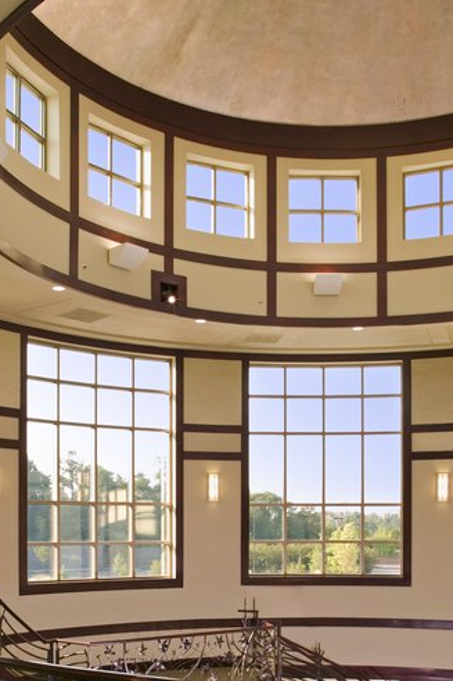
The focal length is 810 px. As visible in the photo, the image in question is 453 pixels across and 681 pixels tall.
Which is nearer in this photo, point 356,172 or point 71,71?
point 71,71

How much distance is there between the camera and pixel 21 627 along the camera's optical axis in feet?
31.9

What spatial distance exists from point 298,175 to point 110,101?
2.95 m

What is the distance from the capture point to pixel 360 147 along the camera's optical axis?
11.8 meters

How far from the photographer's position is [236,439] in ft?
39.3

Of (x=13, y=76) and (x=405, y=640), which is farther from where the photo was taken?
(x=405, y=640)

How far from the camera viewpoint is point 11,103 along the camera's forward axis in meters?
9.02

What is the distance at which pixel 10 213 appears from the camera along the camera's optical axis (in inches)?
338

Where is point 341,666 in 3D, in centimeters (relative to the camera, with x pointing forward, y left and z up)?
(1124, -161, -457)

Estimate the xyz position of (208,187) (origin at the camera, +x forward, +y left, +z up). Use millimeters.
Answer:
(11560, 259, 2150)

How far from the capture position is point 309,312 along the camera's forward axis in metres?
11.4

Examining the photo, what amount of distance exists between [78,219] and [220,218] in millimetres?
2448

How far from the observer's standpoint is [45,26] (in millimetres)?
9457

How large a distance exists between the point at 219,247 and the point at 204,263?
0.39 metres

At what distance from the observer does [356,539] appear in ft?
38.9

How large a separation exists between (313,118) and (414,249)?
2363 millimetres

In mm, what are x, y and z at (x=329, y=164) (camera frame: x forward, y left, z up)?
(11806, -1459, 2515)

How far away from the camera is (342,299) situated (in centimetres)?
1140

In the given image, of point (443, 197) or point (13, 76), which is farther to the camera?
point (443, 197)

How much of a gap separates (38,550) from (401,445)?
17.8 feet

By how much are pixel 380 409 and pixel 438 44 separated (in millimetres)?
5102
